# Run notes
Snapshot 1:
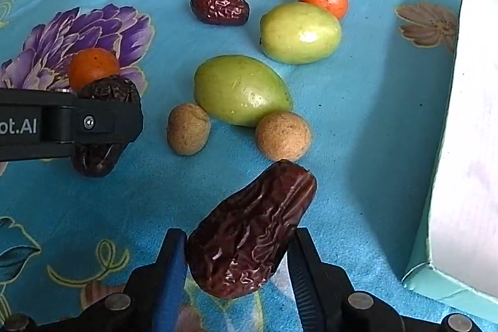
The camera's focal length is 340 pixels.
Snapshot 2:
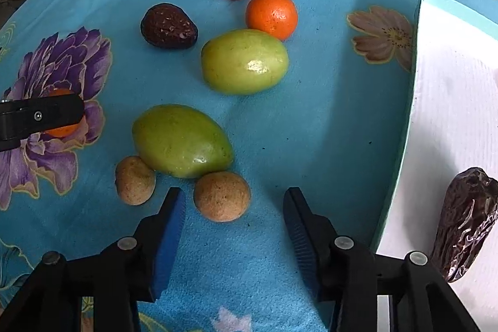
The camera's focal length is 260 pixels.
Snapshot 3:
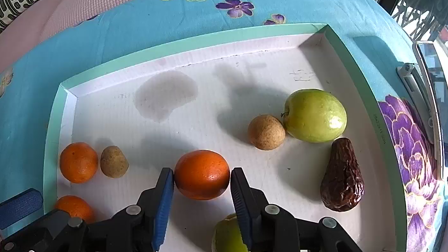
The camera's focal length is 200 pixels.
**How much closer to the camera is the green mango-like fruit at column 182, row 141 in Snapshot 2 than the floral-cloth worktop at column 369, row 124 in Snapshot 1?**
5.0cm.

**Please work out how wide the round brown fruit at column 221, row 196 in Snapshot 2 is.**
2.6cm.

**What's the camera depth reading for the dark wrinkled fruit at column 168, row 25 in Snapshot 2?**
16.9cm.

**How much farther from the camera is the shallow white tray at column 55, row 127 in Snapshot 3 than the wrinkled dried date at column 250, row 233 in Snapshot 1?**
5.1cm.

